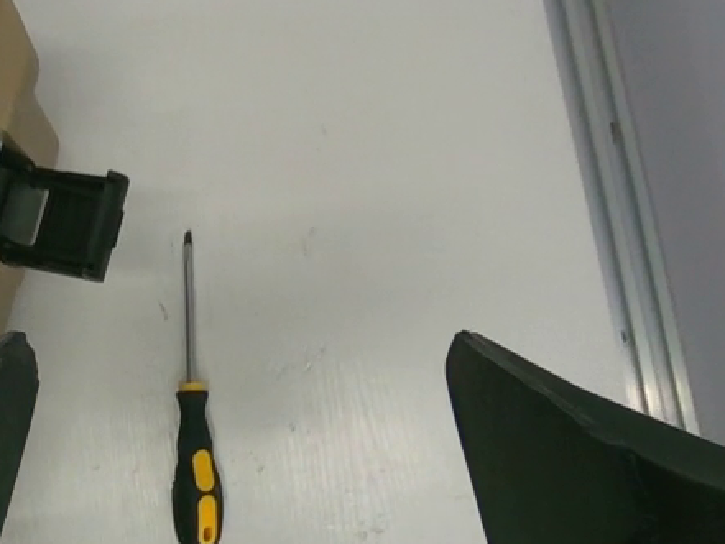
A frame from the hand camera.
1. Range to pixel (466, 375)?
5.6 inches.
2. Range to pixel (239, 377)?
17.7 inches.
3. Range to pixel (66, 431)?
16.8 inches.
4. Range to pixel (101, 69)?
18.3 inches.
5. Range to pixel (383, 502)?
17.9 inches.
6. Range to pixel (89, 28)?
18.4 inches.
